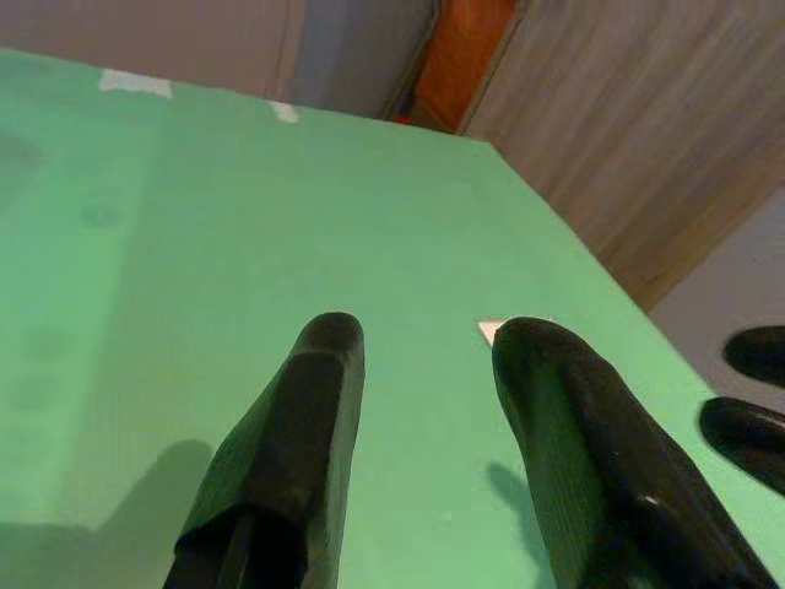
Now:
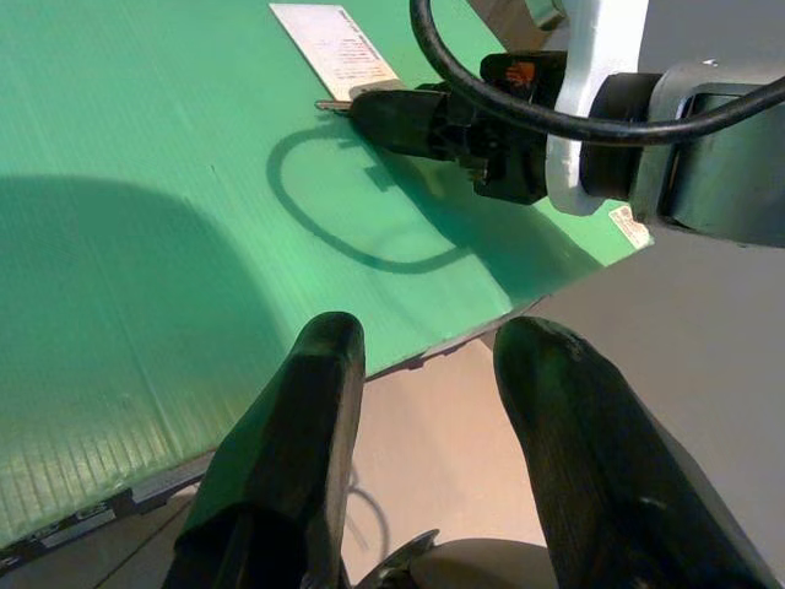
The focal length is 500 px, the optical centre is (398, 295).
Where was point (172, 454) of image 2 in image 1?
out of view
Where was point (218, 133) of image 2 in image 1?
[474, 451]
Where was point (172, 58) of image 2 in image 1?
[433, 375]
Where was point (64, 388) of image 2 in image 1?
out of view
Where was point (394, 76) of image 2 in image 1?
hidden
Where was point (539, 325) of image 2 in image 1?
on the gripper
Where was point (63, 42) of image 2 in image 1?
hidden
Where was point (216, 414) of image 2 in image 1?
out of view
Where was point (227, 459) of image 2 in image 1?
on the gripper
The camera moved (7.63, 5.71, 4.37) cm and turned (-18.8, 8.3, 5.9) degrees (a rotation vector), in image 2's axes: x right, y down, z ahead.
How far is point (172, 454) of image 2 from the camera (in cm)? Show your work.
Same point in image 1: out of view, so can't triangulate
Depth by eye ≈ 13.9 cm
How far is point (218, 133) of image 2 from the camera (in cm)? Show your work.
Same point in image 1: (474, 451)
Lens distortion: small
With the camera's turn undone = (474, 451) rotated by (18.8, -8.3, -5.9) degrees = (405, 277)
Parallax in x = 405 − 218 = 187 px
Pixels from centre = 405 − 398 = 7 px
Depth = (focal length × move right − pixels from centre × move ahead) ÷ parallax = (500 × 7.63 − 7 × 4.37) ÷ 187 = (3815 − 30.59) ÷ 187 = 3784.41 ÷ 187 = 20.2 cm
